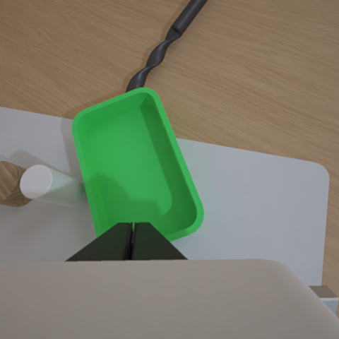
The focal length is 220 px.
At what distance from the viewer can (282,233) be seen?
14.7 centimetres

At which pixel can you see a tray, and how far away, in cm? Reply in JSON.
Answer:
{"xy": [135, 166], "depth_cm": 16.4}

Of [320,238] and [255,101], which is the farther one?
[255,101]

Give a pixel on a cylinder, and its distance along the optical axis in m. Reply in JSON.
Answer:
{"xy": [52, 186], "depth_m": 0.122}

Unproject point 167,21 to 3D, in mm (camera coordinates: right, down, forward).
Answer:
(-2, -139, 205)

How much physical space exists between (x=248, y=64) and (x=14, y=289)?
0.204 meters

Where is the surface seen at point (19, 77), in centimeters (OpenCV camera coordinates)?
(-14.9, -9.1, 20.5)

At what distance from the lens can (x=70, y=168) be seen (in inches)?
6.78

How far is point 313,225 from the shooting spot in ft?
0.481

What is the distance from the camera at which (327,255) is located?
0.143 meters

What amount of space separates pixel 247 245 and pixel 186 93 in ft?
0.405

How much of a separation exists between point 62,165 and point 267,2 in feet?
0.746

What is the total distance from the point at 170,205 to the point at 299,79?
0.139 meters

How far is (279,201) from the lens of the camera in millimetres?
152

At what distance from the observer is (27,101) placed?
0.196 meters

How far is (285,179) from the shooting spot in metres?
0.156

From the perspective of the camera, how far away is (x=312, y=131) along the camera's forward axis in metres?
0.165

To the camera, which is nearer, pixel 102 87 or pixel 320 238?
pixel 320 238
